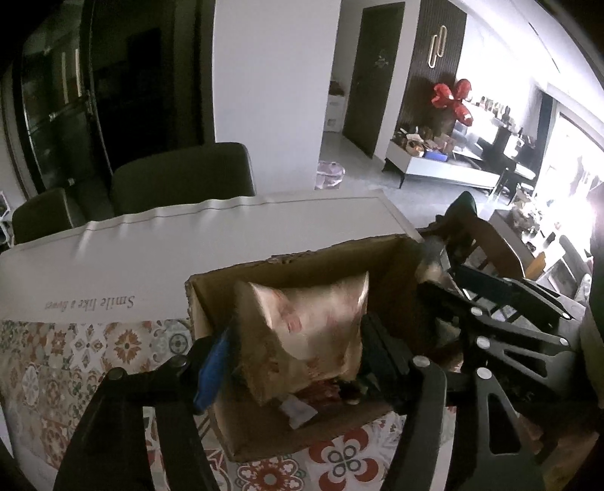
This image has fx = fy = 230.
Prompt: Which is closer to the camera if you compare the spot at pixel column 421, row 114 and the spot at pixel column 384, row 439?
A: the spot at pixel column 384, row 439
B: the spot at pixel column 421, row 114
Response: A

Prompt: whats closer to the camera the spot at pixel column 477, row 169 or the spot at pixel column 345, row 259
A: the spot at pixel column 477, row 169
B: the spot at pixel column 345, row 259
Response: B

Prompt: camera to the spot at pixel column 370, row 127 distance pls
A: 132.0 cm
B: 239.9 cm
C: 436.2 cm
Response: B

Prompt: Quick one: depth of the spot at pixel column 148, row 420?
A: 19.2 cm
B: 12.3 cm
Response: A

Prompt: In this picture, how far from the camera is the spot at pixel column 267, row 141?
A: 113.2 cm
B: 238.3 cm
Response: A

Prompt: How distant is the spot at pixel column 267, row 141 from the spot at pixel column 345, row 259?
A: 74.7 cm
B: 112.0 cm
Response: B

